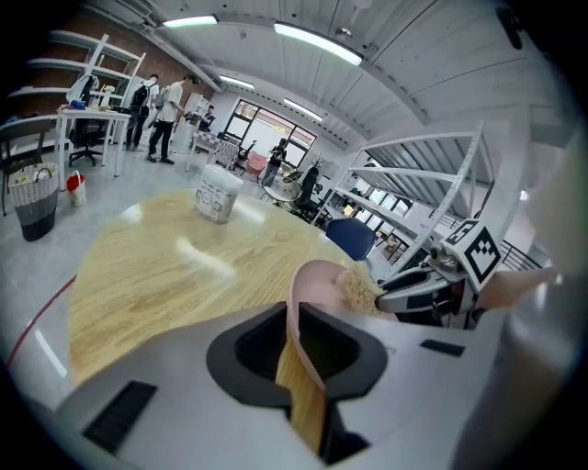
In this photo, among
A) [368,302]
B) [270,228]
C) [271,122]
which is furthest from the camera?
[271,122]

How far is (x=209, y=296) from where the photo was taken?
0.13 metres

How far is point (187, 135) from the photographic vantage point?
3.56 metres

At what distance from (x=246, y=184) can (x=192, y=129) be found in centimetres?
317.1

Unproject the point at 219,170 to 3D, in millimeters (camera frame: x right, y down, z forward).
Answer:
(-126, -109, 209)

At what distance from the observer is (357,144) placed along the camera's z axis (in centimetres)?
422.3

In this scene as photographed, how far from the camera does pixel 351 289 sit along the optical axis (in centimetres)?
19.1

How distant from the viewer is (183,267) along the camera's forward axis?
0.13m

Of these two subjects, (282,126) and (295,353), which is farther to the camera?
(282,126)

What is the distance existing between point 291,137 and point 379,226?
5.83 meters

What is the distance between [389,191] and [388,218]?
3.850 ft

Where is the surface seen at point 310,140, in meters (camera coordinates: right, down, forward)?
(0.671, -3.632, 4.784)

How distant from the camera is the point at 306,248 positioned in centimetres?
34.5

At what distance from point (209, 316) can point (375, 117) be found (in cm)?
410.9

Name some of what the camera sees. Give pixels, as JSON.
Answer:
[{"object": "pink plate", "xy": [312, 281]}]

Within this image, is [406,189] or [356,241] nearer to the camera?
[356,241]

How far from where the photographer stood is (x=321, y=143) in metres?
4.78

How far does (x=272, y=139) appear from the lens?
4.78 m
